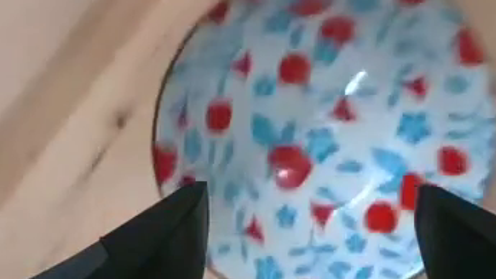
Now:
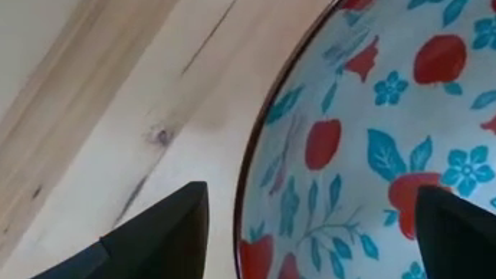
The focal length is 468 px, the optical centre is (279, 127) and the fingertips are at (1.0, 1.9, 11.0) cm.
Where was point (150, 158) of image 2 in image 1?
[110, 135]
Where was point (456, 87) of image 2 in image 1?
[307, 86]
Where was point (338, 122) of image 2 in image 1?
[231, 108]
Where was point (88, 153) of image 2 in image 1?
[68, 130]
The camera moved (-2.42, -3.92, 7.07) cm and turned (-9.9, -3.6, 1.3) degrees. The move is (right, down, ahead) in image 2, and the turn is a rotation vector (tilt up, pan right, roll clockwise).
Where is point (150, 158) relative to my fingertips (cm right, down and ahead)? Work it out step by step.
In image 1: (110, 135)
Lens distortion: small
Without the rotation = (110, 135) rotated by (9.9, 3.6, -1.3) degrees = (140, 58)
Parallax in y = 58 − 158 = -100 px
Pixels from centre = 58 − 127 = -69 px
Depth = (focal length × move down − pixels from centre × move ahead) / parallax = (468 × (-3.92) − (-69) × 7.07) / (-100) = (-1834.56 − (-487.83)) / (-100) = -1346.73 / (-100) = 13.5 cm
Right of the camera = (x − centre x) × depth / focal length = (150 − 279) × 13.5 / 468 = -3.7 cm
Down from the camera = (y − centre y) × depth / focal length = (158 − 127) × 13.5 / 468 = 0.9 cm
Offset = (right, down, depth) − fingertips = (-3.7, 0.9, 13.5) − (1.0, 1.9, 11.0) = (-4.7, -1.0, 2.5) cm
Between the fingers? no
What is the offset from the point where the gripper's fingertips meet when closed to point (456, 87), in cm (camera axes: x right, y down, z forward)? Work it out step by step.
In image 1: (307, 86)
Lens distortion: small
Without the rotation = (307, 86) rotated by (9.9, 3.6, -1.3) degrees = (336, 1)
Parallax in x = 336 − 456 = -120 px
Pixels from centre = 336 − 279 = 57 px
Depth = (focal length × move right − pixels from centre × move ahead) / parallax = (468 × (-2.42) − 57 × 7.07) / (-120) = (-1132.56 − 402.99) / (-120) = -1535.55 / (-120) = 12.8 cm
Right of the camera = (x − centre x) × depth / focal length = (456 − 279) × 12.8 / 468 = 4.8 cm
Down from the camera = (y − centre y) × depth / focal length = (87 − 127) × 12.8 / 468 = -1.1 cm
Offset = (right, down, depth) − fingertips = (4.8, -1.1, 12.8) − (1.0, 1.9, 11.0) = (3.8, -3.0, 1.8) cm
Between the fingers? no
